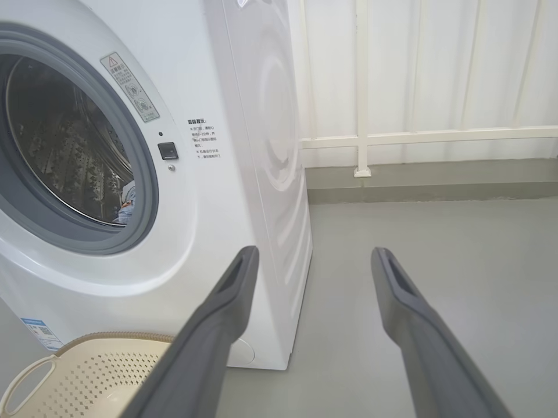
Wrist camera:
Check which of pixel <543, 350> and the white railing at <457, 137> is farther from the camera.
The white railing at <457, 137>

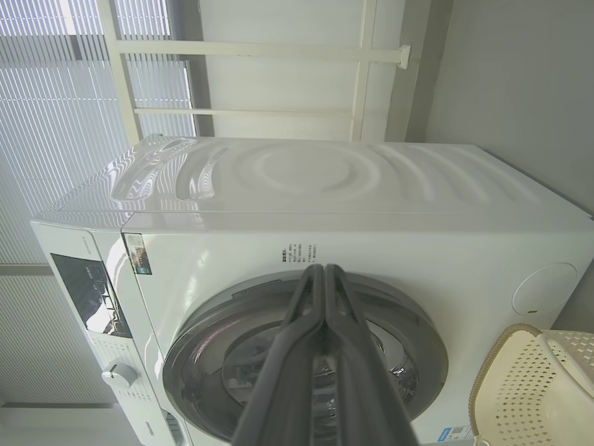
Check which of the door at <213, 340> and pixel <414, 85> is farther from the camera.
Pixel <414, 85>

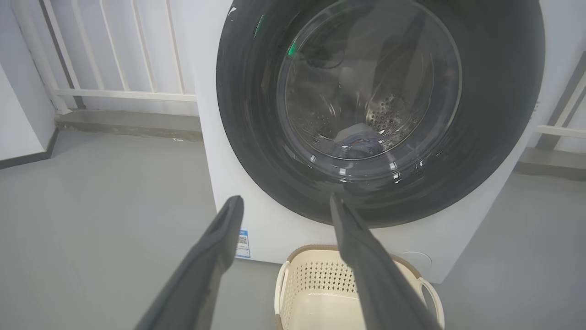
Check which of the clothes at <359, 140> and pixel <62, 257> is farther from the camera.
Pixel <62, 257>

